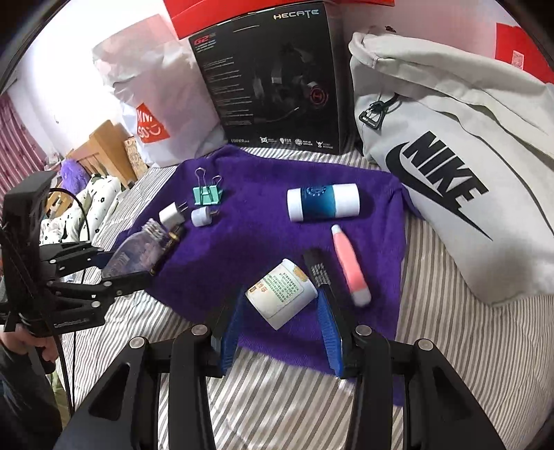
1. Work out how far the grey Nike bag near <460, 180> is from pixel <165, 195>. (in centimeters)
37.3 cm.
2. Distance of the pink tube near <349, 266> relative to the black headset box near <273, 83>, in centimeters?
25.3 cm.
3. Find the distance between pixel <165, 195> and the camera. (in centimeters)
29.4 cm.
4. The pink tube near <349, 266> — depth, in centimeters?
18.7 cm.
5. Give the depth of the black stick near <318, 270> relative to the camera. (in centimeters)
19.1 cm.
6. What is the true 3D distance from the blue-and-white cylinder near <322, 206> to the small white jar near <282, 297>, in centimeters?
13.0 cm.
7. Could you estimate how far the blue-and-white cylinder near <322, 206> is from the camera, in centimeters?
21.2 cm.
